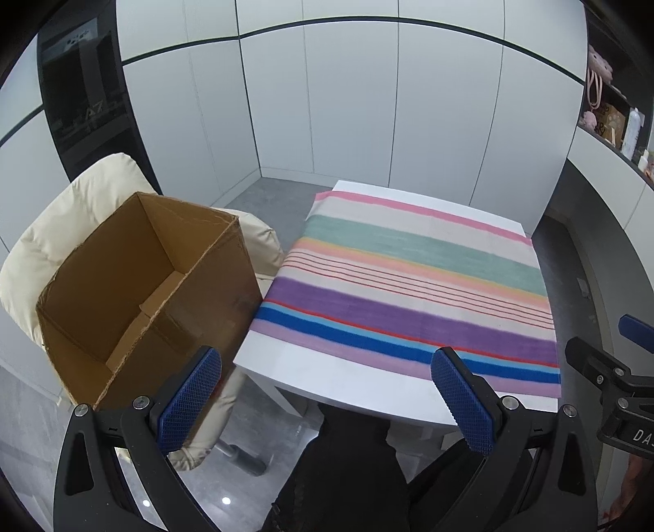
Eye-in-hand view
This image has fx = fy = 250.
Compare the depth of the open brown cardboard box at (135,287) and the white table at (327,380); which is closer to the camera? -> Looks like the white table.
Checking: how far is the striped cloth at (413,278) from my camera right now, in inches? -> 16.8 inches or so.
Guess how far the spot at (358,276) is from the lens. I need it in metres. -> About 0.433 metres from the camera.
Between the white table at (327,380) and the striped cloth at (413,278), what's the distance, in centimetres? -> Estimated: 23.2 centimetres.
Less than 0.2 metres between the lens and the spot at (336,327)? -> no
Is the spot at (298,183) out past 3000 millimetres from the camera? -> no
